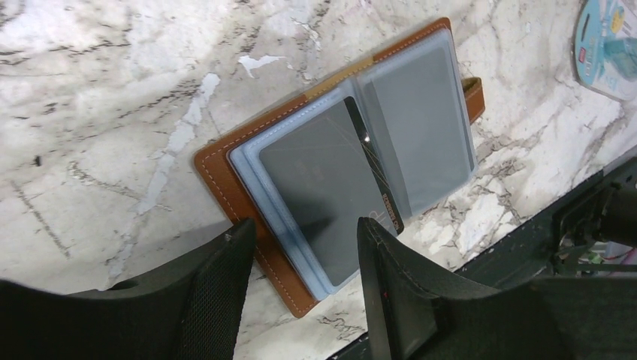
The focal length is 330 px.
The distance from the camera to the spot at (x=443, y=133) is 0.19 metres.
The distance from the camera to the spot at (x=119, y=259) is 0.13 metres.
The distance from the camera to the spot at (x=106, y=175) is 0.12 metres.
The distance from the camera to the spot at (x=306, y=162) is 0.15 metres.
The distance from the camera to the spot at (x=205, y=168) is 0.14 metres.
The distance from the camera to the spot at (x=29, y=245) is 0.11 metres.
